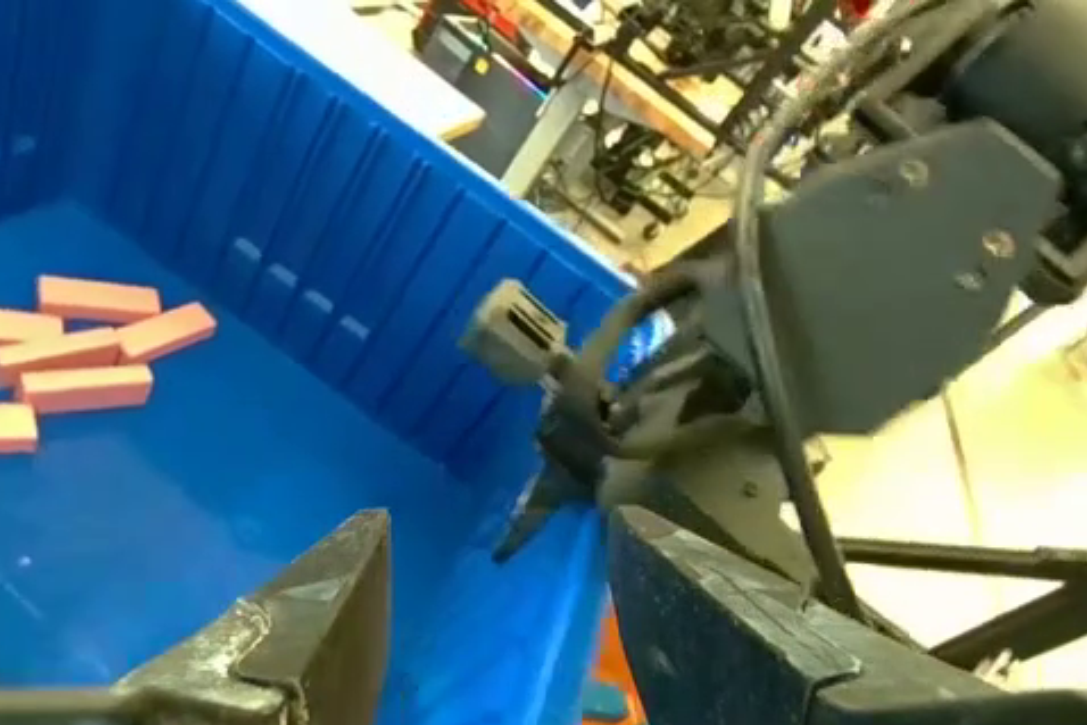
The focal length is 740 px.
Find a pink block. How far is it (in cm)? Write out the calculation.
Position in the image: (64, 389)
Endpoints: (19, 394), (150, 384)
Size in pixels = sqrt((150 - 19)^2 + (394 - 384)^2) = 131 px
Real size ≈ 6.1 cm
Distance from the camera = focal length * real size / size in pixels = 740 * 6.1 / 131 = 34.5 cm
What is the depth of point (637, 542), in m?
0.09
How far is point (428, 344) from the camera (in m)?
0.44
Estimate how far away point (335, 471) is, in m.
0.43
